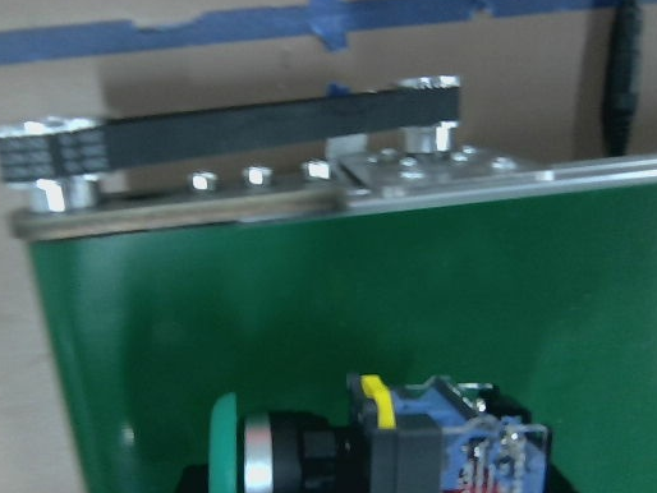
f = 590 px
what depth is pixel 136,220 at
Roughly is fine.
14 centimetres
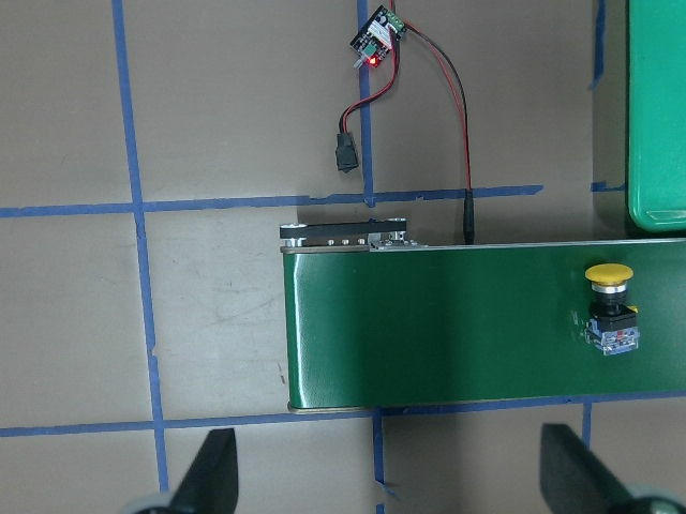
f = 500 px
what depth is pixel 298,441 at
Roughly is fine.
56 centimetres
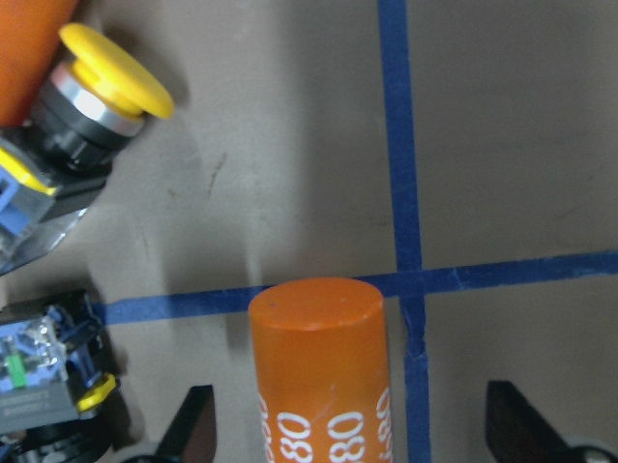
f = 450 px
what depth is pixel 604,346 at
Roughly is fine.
18 centimetres
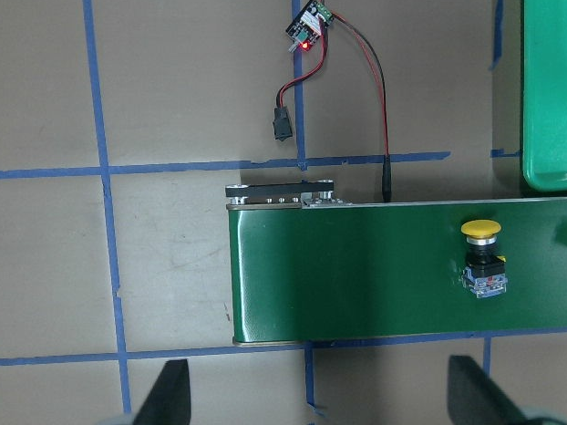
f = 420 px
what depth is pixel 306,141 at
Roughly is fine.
52 centimetres
